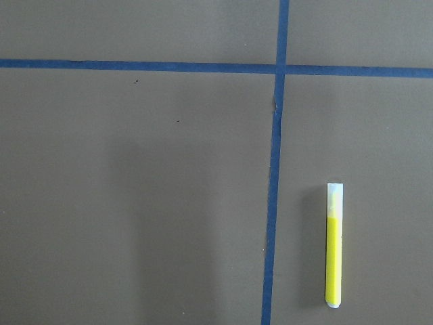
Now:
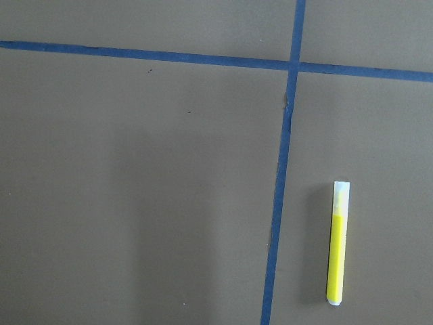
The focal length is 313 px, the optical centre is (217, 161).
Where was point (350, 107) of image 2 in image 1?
[340, 108]
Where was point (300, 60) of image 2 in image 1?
[287, 63]
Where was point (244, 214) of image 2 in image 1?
[239, 221]
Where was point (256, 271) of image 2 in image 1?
[253, 277]
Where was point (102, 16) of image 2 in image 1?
[85, 29]
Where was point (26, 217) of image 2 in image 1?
[21, 234]
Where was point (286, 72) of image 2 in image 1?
[273, 75]
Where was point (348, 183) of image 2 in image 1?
[341, 185]
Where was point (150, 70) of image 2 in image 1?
[136, 81]
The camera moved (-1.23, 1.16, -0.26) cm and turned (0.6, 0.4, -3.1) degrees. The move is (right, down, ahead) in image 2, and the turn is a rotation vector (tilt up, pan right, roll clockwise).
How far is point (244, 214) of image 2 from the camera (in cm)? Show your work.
Same point in image 1: (239, 221)
Lens distortion: small
With the camera's turn undone = (239, 221) rotated by (-0.6, -0.4, 3.1) degrees = (233, 225)
Disparity in x = 233 - 244 = -11 px
Pixels from centre = 233 - 217 = 16 px
Depth = (focal length * move right - pixels from centre * move ahead) / disparity = (313 * (-1.23) - 16 * (-0.26)) / (-11) = (-384.99 - (-4.16)) / (-11) = -380.83 / (-11) = 34.6 cm
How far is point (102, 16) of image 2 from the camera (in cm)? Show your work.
Same point in image 1: (85, 29)
Lens distortion: small
With the camera's turn undone = (85, 29) rotated by (-0.6, -0.4, 3.1) degrees = (90, 25)
Disparity in x = 90 - 102 = -12 px
Pixels from centre = 90 - 217 = -127 px
Depth = (focal length * move right - pixels from centre * move ahead) / disparity = (313 * (-1.23) - (-127) * (-0.26)) / (-12) = (-384.99 - 33.02) / (-12) = -418.01 / (-12) = 34.8 cm
